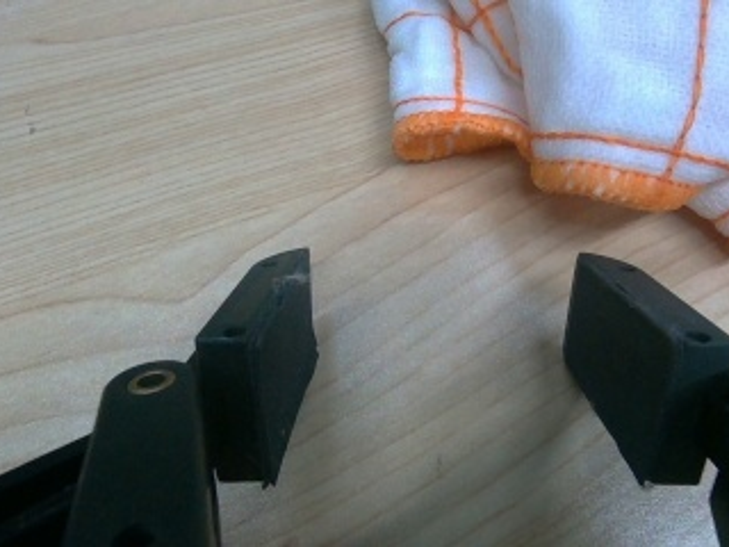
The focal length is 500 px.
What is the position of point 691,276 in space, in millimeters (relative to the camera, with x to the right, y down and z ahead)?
(78, 1, 112)

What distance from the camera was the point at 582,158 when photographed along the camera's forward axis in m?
0.098

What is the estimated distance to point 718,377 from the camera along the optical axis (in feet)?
0.204

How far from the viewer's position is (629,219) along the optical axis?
121 millimetres

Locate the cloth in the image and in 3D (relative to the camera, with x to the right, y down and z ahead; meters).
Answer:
[618, 96], at (0.050, -0.035, 0.094)

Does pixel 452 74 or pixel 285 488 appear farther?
pixel 452 74

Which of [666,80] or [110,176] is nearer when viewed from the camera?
[666,80]

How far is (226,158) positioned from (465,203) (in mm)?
65

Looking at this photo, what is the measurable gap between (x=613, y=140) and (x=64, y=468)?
0.106 meters

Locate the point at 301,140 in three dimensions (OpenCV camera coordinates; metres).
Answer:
(-0.017, -0.037, 0.138)

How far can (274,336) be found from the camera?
0.238 feet

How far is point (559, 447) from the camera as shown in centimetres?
9.6

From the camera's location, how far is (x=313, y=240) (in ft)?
0.401

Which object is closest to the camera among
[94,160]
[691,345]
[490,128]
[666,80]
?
[691,345]

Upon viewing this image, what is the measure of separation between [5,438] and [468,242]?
0.106m

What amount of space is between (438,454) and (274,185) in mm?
78

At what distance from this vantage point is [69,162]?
5.43 inches

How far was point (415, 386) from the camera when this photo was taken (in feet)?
0.339
